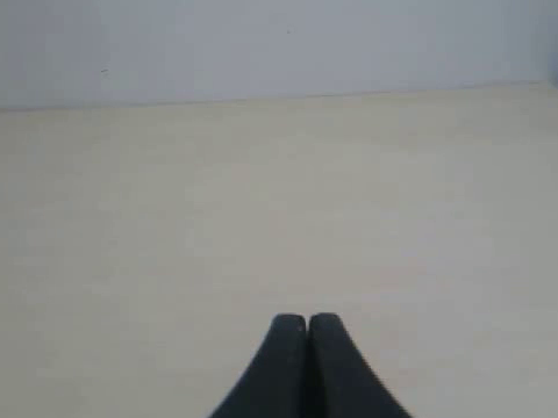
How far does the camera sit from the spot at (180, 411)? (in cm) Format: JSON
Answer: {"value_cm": 31.9}
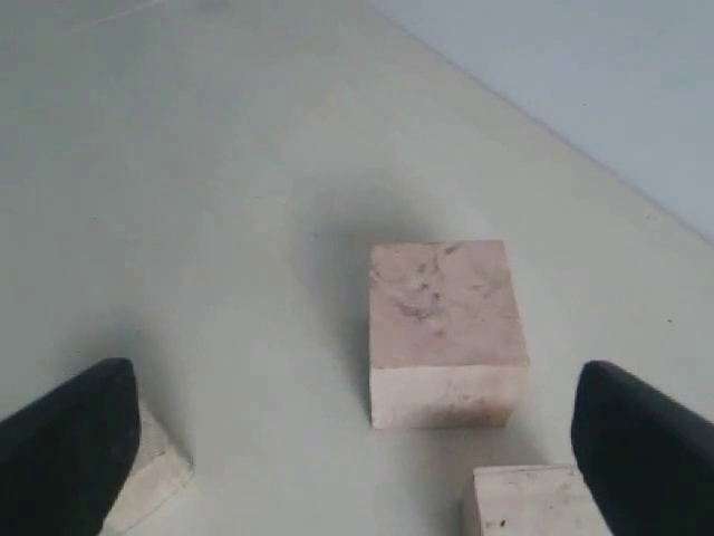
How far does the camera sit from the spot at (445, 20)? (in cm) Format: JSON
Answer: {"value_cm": 52.7}
